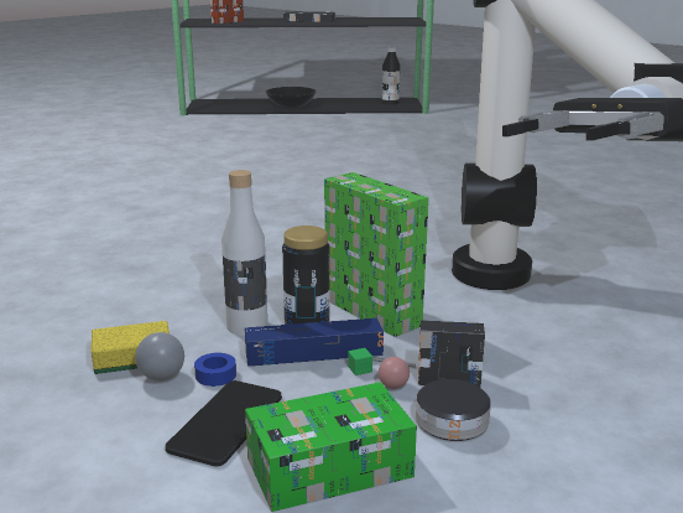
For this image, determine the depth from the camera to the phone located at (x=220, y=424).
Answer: 90.9 centimetres
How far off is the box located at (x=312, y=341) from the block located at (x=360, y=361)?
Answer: 7.3 centimetres
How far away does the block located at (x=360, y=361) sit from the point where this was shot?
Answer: 102.1 centimetres
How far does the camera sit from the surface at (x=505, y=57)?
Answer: 118.5 centimetres
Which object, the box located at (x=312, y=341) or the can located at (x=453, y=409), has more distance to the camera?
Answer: the box
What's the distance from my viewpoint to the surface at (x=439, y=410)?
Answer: 89.0 centimetres
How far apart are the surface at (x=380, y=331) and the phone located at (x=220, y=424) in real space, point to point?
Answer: 26.2 centimetres
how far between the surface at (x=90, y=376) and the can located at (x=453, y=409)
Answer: 47.0 centimetres
